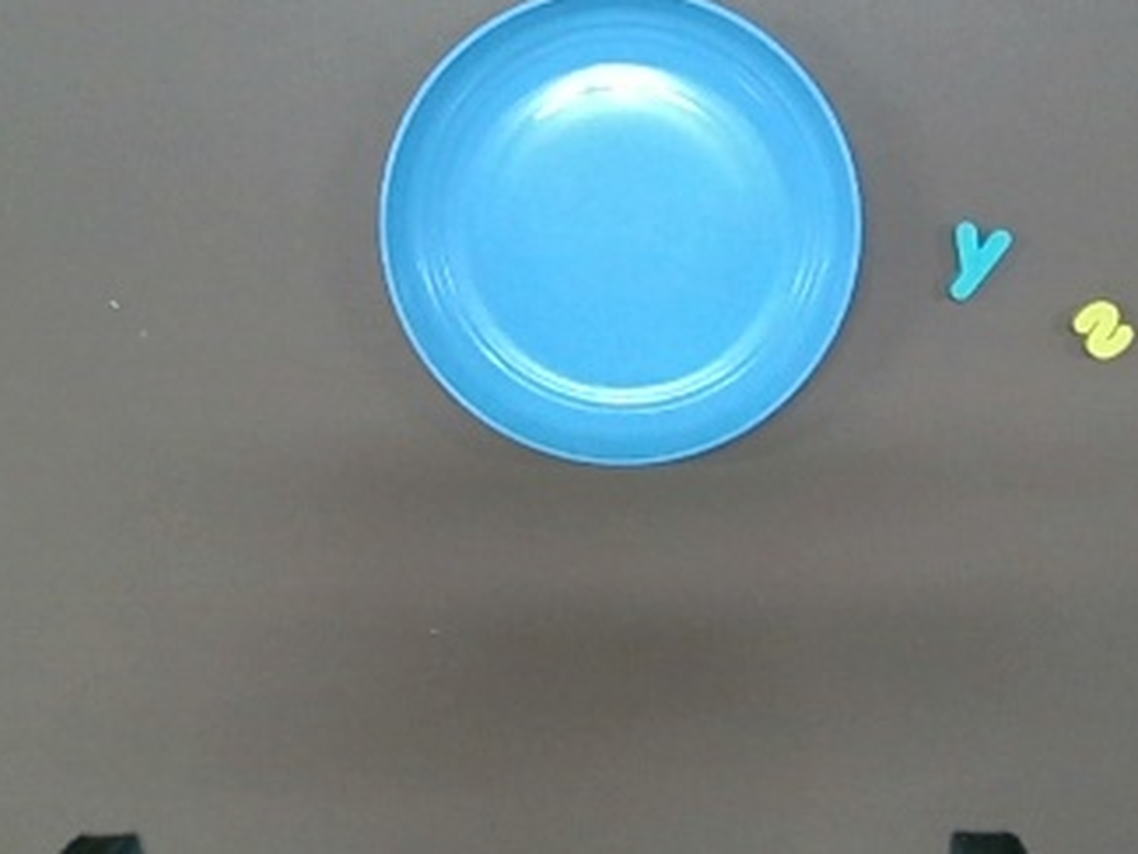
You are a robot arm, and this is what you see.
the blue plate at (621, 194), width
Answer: 197 mm.
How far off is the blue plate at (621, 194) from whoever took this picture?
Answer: 572 mm.
